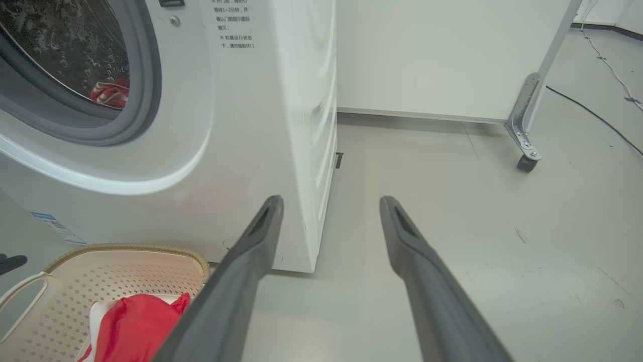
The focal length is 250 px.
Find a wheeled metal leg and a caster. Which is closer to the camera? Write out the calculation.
Wheeled metal leg: pixel (514, 124), depth: about 75.0 cm
Caster: pixel (525, 164), depth: about 67.7 cm
Comparison: 67.7 < 75.0
Closer to the camera: caster
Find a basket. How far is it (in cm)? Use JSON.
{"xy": [106, 272], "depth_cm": 41.1}
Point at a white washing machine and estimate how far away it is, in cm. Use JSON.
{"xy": [159, 171], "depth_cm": 33.8}
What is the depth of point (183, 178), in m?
0.315
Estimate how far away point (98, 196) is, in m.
0.372
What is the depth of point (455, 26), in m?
0.617
